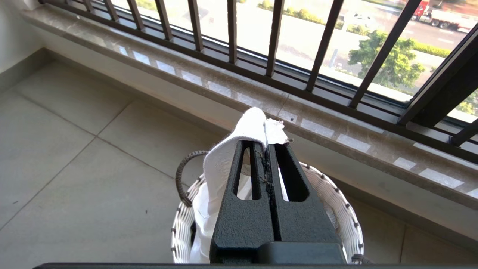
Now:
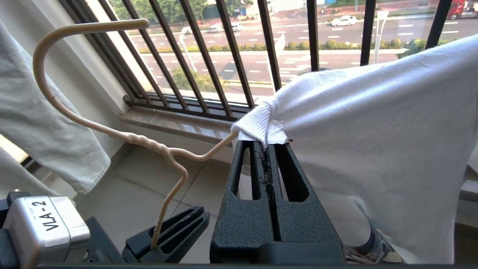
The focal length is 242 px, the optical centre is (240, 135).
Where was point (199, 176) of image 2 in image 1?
[126, 110]
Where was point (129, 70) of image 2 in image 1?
out of view
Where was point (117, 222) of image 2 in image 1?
[6, 148]
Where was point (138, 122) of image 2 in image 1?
[50, 27]
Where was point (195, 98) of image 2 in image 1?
[129, 10]
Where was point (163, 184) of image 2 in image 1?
[77, 113]
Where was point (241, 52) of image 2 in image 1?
out of view
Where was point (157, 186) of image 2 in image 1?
[70, 113]
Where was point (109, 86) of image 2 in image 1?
out of view
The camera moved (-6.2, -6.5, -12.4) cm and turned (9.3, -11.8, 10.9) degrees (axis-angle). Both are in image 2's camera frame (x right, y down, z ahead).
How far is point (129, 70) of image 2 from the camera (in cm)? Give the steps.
In image 1: out of view, so can't triangulate
Depth by eye ≈ 114.2 cm
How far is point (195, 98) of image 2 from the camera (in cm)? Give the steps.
In image 1: (129, 10)
Lens distortion: small
Without the rotation = (129, 10) rotated by (-9.3, 11.8, -10.9) degrees = (174, 79)
Disparity in x = 174 - 195 = -21 px
Pixels from centre = 174 - 240 = -66 px
Depth = (focal length * move right - pixels from centre * move ahead) / disparity = (242 * (-6.2) - (-66) * (-12.4)) / (-21) = (-1500.4 - 818.4) / (-21) = -2318.8 / (-21) = 110.4 cm
